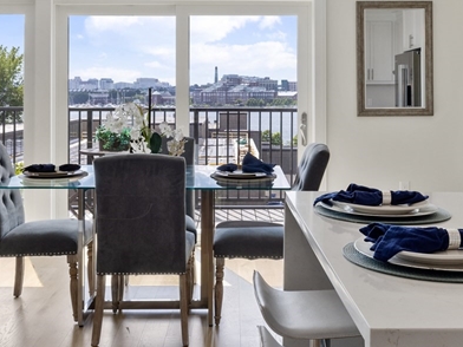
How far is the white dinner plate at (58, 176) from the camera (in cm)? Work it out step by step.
Opposite edges: (18, 175), (88, 174)
Real span ≈ 34.9 cm
Span in pixels = √((88 - 18)² + (175 - 174)²) = 70 px
Focal length ≈ 670 px
Distance = focal length × real span / span in pixels = 670 × 34.9 / 70 = 334.0 cm
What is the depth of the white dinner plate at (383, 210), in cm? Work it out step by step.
Opposite edges: (330, 210), (437, 209)
Real span ≈ 26.4 cm
Span in pixels = √((437 - 330)² + (210 - 209)²) = 107 px
Distance = focal length × real span / span in pixels = 670 × 26.4 / 107 = 165.3 cm
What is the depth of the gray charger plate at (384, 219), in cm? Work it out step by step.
Opposite edges: (315, 211), (450, 218)
Real span ≈ 33.2 cm
Span in pixels = √((450 - 315)² + (218 - 211)²) = 135 px
Distance = focal length × real span / span in pixels = 670 × 33.2 / 135 = 164.8 cm
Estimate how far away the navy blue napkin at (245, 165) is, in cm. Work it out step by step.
Opposite edges: (218, 166), (273, 172)
Real span ≈ 28.4 cm
Span in pixels = √((273 - 218)² + (172 - 166)²) = 55 px
Distance = focal length × real span / span in pixels = 670 × 28.4 / 55 = 346.0 cm
